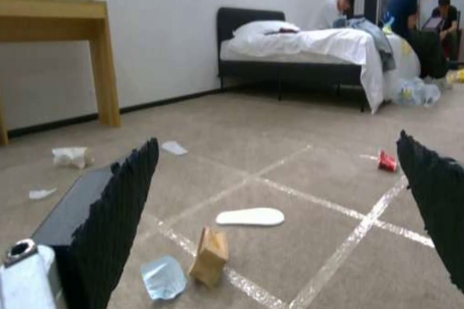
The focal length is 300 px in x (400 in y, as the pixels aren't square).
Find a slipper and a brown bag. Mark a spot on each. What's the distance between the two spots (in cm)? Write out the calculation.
Slipper: at (250, 216), depth ≈ 117.3 cm
Brown bag: at (210, 255), depth ≈ 83.2 cm
Difference in the image plane ≈ 11.0 cm
Depth difference = 117.3 − 83.2 = 34.1 cm
Straight-line distance = √(difference in the image plane² + depth difference²) = √(11.0² + 34.1²) = 35.8 cm
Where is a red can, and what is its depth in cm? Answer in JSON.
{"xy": [387, 160], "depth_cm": 152.0}
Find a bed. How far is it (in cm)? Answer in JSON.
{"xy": [304, 49], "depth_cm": 295.7}
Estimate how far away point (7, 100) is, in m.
2.291
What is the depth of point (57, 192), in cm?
143.1
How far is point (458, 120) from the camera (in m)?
2.297
